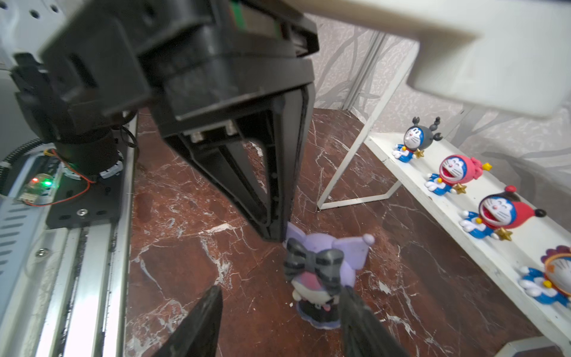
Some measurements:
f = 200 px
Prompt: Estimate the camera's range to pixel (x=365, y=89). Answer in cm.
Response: 78.3 cm.

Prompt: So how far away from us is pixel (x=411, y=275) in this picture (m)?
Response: 0.346 m.

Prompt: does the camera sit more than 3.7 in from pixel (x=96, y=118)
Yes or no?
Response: Yes.

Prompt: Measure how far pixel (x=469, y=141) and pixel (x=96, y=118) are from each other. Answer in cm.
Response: 77.3 cm.

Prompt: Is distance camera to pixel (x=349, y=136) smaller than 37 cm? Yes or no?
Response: No.

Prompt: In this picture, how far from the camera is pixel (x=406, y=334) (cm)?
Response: 27.7 cm.

